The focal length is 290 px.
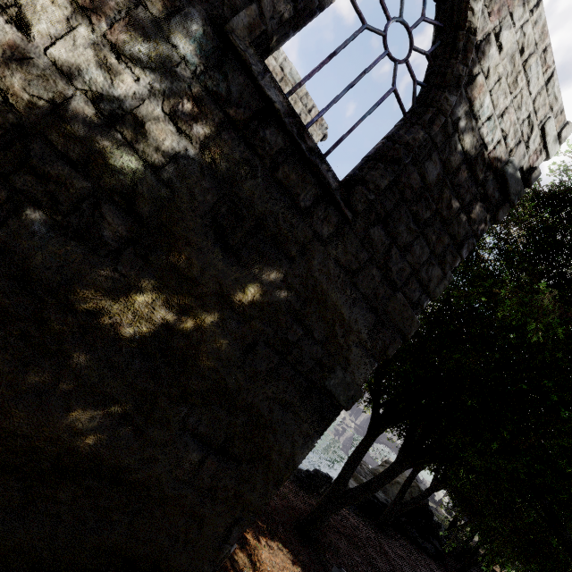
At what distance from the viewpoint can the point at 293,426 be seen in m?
3.57

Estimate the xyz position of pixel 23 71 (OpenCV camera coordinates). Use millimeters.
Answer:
(-1808, -1482, 1972)

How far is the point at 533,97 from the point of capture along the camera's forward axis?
440cm

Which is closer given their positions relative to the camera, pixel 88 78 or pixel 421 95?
pixel 88 78

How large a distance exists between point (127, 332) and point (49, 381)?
69 centimetres

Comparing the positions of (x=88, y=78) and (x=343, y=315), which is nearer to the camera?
(x=88, y=78)

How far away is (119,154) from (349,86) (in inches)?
102

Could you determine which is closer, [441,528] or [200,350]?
[200,350]

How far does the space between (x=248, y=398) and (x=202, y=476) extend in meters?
0.98

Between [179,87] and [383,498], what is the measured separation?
25.5 metres

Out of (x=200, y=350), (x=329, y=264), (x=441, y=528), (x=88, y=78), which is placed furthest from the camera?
(x=441, y=528)

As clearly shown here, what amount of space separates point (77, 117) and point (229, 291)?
1.81 meters

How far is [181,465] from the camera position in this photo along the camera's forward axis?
3.01m

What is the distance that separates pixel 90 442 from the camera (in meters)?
2.59

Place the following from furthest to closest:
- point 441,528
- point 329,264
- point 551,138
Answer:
point 441,528 → point 551,138 → point 329,264

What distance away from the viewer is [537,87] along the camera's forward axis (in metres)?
4.40

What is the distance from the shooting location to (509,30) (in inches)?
154

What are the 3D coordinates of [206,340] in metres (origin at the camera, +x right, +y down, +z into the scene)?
(-0.80, 0.55, 2.88)

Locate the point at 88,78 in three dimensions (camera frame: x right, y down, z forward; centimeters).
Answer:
(-147, -155, 213)

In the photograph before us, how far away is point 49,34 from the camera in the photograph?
200cm

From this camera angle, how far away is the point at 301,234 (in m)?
3.13

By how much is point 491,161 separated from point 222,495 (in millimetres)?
5784

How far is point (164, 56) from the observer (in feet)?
7.54
